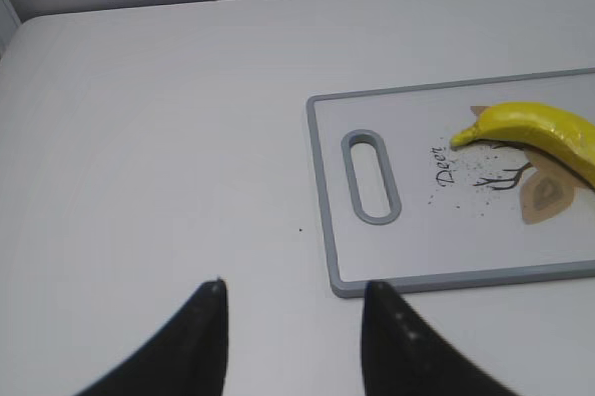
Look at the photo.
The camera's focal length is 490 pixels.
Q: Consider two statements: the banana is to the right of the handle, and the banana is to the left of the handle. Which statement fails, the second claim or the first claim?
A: the second claim
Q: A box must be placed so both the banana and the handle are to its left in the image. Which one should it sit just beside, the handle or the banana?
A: the banana
